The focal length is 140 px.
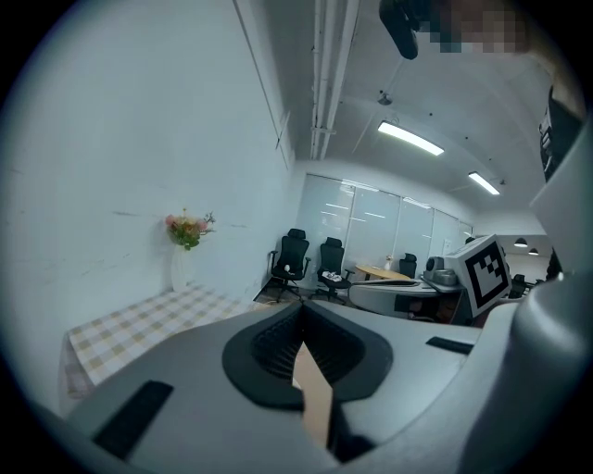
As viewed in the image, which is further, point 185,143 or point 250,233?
point 250,233

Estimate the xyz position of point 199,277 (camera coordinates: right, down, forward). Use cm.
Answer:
(-56.3, 23.9, 67.2)

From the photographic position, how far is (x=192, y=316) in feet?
1.226

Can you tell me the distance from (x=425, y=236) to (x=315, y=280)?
291.5cm

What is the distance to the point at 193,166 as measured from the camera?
493 mm

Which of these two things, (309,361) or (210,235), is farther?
(210,235)

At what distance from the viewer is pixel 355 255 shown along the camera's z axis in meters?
2.776

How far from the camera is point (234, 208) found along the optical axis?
3.124 feet

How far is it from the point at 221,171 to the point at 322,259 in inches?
89.50

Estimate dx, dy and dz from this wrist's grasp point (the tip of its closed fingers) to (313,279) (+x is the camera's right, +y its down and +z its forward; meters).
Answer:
(0.273, 0.857, 2.677)

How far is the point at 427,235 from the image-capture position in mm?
2763

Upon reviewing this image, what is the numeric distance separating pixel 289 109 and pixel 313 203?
1.718 metres

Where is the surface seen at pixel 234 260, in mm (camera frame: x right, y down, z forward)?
(-542, 215, 1096)

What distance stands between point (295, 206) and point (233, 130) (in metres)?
2.104

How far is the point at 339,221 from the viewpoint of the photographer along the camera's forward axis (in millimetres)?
2809

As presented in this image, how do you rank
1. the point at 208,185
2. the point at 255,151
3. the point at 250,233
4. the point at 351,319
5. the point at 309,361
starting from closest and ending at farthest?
the point at 351,319, the point at 309,361, the point at 208,185, the point at 255,151, the point at 250,233

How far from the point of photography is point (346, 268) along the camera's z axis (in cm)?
277.3

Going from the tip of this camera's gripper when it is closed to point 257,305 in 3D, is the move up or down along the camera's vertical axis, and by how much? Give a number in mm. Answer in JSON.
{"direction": "down", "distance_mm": 263}

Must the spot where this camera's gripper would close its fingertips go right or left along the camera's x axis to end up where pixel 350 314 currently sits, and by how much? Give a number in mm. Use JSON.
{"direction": "right", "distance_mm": 24}

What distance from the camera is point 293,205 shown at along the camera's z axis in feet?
9.062

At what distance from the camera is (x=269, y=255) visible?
7.492ft

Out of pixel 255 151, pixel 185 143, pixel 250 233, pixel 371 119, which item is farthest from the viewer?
pixel 371 119

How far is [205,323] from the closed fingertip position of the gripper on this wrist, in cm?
47.5

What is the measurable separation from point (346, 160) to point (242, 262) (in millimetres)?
2929

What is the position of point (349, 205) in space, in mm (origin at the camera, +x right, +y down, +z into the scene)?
(1047, -630, 2816)

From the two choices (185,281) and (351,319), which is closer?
(351,319)

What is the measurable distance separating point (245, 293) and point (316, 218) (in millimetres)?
1935
